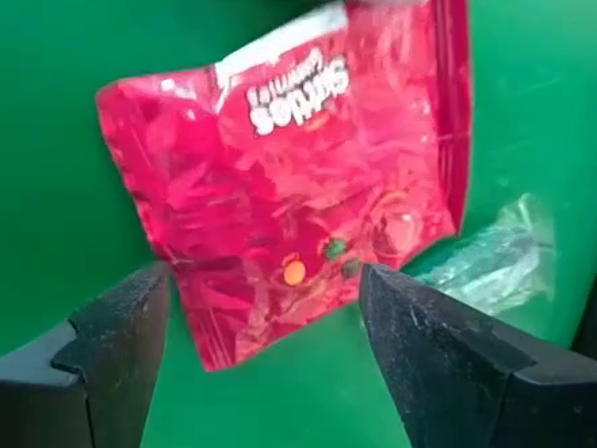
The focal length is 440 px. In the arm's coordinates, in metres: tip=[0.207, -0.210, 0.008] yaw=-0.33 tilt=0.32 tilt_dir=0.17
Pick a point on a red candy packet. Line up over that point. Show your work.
Red candy packet: at (305, 175)
Spot straight below the gripper: (269, 280)
Gap right in the picture ≈ 0.008 m
Gap up in the picture ≈ 0.027 m
Picture right, in the arm's axes = (cos(yaw), sin(yaw)) = (cos(-0.33), sin(-0.33)) = (0.946, -0.324)
Picture up, in the arm's axes = (-sin(yaw), cos(yaw)) = (0.324, 0.946)
Move = gap right * picture right + gap up * picture up = 0.008 * (0.946, -0.324) + 0.027 * (0.324, 0.946) = (0.016, 0.023) m
Goal = tip + move = (0.207, -0.210) + (0.016, 0.023) = (0.223, -0.187) m
Length of the move = sqrt(0.016^2 + 0.023^2) = 0.028 m
Lined up before moving (within 0.02 m)? 0.028 >= 0.02, so no
